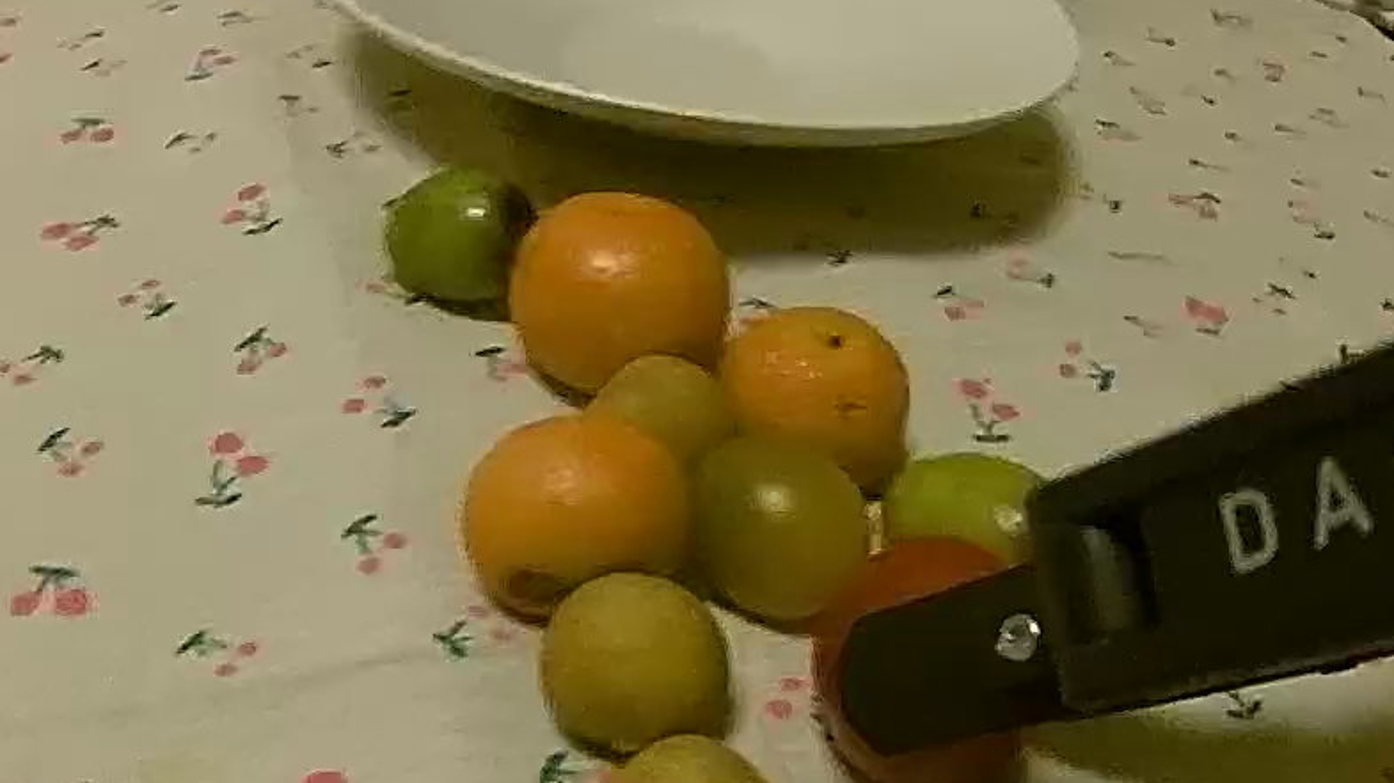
1. Which 3D move takes the green fruit at [633, 652] to the orange fruit at [613, 274], stated as camera left/right, up/down and forward/back distances? Give it in centimeters. Roughly is fine.
Left 0 cm, then up 6 cm, then forward 5 cm.
2. Is the width of the orange fruit at [613, 274] shorter than 6 cm? Reply YES or NO.
YES.
3. With the gripper fingers opening to 1 cm, is the green fruit at [633, 652] too wide to fit between them? Reply YES or NO.
YES.
